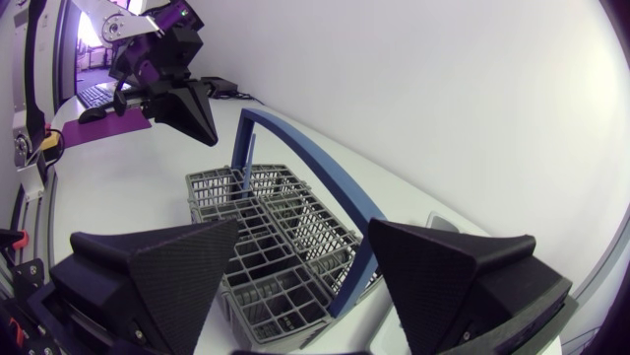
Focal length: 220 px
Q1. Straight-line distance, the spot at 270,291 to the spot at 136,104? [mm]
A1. 227 mm

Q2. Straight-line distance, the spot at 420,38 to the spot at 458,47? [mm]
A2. 124 mm

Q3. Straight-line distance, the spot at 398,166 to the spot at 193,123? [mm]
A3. 653 mm

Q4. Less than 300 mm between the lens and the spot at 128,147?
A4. Nope

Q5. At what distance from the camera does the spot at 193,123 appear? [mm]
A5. 228 mm

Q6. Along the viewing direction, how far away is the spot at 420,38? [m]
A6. 0.55 m

